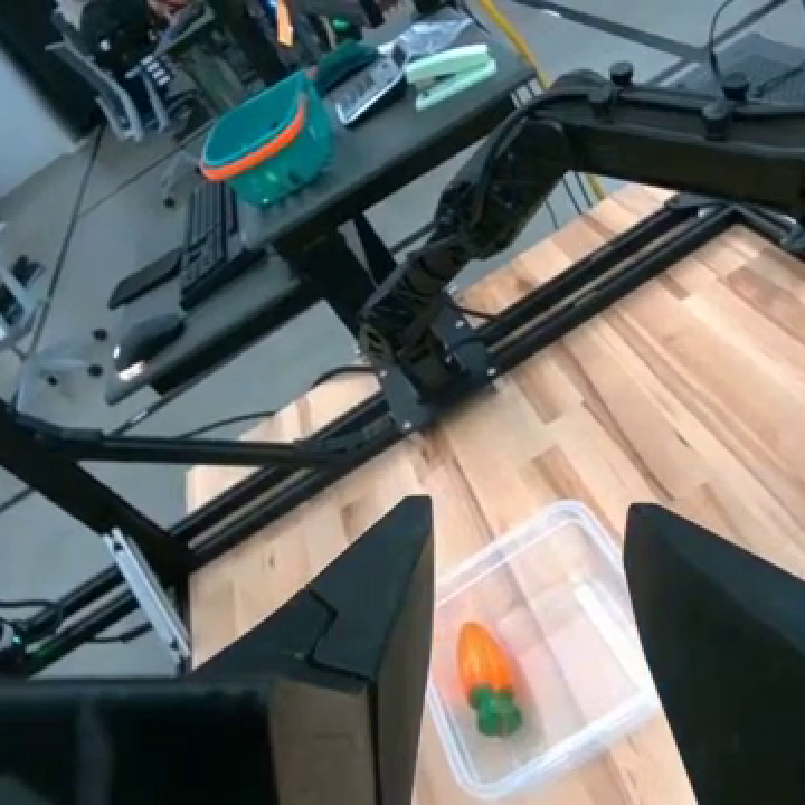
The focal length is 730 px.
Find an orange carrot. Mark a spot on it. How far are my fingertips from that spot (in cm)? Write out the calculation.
Where the fingertips would meet: pixel (520, 529), depth ≈ 10.9 cm
Orange carrot: pixel (488, 674), depth ≈ 53.1 cm
Ahead = object depth - fingertip depth = 53.1 - 10.9 = 42.2 cm
Right of the fingertips ≈ 1.8 cm
Down from the fingertips ≈ 17.8 cm
Straight-line distance = √(ahead² + right² + down²) = √(42.2² + 1.8² + 17.8²) = 45.8 cm
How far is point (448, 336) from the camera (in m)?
0.813
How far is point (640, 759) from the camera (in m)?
0.477
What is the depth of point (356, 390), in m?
0.904
